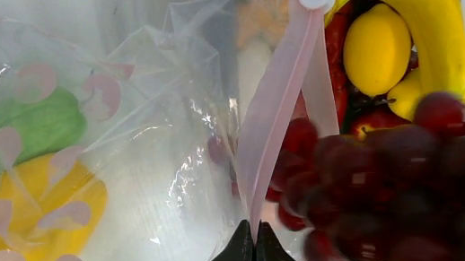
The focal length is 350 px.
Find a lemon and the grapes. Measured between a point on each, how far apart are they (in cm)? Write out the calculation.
Lemon: at (377, 49), depth ~ 34.8 cm
Grapes: at (404, 206), depth ~ 11.1 cm
Offset in the image plane ~ 15.7 cm
Depth offset = 34.8 - 11.1 = 23.7 cm
Straight-line distance = sqrt(offset in the image plane**2 + depth offset**2) = sqrt(15.7**2 + 23.7**2) = 28.4 cm
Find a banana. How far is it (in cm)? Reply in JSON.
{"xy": [431, 9], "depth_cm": 30.2}
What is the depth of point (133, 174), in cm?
32.7
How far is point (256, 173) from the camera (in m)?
0.142
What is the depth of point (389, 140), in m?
0.115
